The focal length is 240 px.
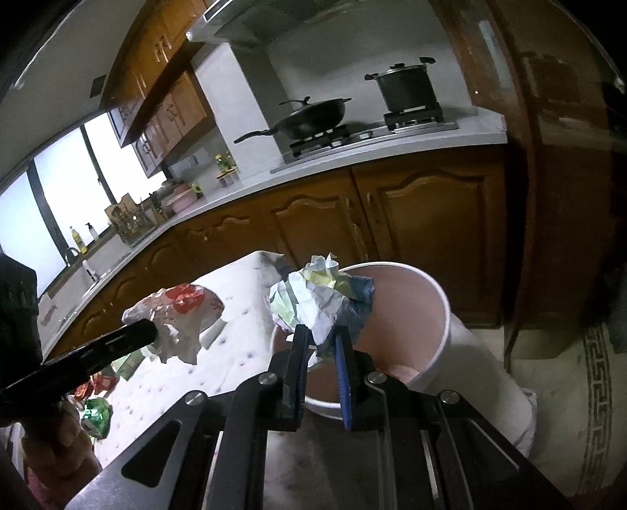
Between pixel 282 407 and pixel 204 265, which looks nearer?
pixel 282 407

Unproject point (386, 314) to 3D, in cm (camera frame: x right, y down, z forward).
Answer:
(10.4, 6.8, 35.4)

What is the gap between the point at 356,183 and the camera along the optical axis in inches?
27.51

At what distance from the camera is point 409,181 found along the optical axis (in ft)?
2.027

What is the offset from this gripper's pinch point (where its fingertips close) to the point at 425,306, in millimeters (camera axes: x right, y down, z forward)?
(134, 10, 151)

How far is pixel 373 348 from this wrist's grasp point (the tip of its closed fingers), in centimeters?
29.7

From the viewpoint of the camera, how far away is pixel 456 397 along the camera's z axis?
0.064 metres

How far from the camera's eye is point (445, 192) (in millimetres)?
581

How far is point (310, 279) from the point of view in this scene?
0.144 meters

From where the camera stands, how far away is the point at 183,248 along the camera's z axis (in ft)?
4.987

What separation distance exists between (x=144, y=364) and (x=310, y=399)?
1.304ft

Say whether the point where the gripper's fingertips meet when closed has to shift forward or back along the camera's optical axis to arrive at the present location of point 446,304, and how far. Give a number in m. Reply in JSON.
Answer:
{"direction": "forward", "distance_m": 0.084}

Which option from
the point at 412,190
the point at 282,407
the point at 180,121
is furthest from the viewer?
the point at 180,121

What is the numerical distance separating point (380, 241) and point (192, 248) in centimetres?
123.3

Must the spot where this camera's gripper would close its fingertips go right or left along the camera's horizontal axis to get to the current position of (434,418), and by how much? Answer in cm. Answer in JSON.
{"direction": "right", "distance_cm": 3.6}

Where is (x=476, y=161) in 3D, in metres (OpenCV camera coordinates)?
(0.409, -0.279, 0.478)

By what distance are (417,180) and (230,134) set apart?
1.052 metres

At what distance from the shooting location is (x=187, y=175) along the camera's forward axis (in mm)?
1902

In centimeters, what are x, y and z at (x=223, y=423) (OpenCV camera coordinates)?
(-3.0, 4.9, 6.1)

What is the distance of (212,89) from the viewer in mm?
962

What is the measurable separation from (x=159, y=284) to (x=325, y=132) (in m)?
1.367

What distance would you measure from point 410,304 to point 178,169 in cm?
240.9

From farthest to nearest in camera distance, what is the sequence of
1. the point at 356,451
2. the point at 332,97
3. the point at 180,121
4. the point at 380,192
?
1. the point at 180,121
2. the point at 332,97
3. the point at 380,192
4. the point at 356,451

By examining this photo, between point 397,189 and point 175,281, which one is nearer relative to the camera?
point 397,189

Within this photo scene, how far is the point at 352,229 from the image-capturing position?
807 millimetres

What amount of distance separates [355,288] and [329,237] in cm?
74.2
